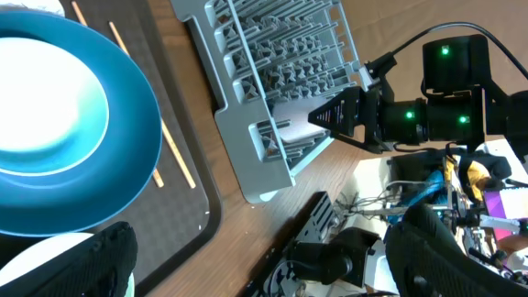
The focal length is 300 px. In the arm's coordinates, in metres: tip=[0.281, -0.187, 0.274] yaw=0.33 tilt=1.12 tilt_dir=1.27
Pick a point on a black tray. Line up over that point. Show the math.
Black tray: at (172, 214)
Spot straight below the gripper: (30, 237)
Error right in the picture ≈ 0.163 m
Error up in the picture ≈ 0.033 m
Picture right, in the arm's axes = (cos(yaw), sin(yaw)) = (cos(0.33), sin(0.33)) = (0.946, 0.324)
Picture up, in the arm's axes = (-sin(yaw), cos(yaw)) = (-0.324, 0.946)
Move = error right * picture right + error up * picture up = 0.163 * (0.946, 0.324) + 0.033 * (-0.324, 0.946) = (0.144, 0.084) m
Target = tip + move = (0.281, -0.187) + (0.144, 0.084) = (0.425, -0.103) m
Distance to move = sqrt(0.144^2 + 0.084^2) = 0.167 m
Lined up to begin with (within 0.02 m)? 0.167 >= 0.02, so no
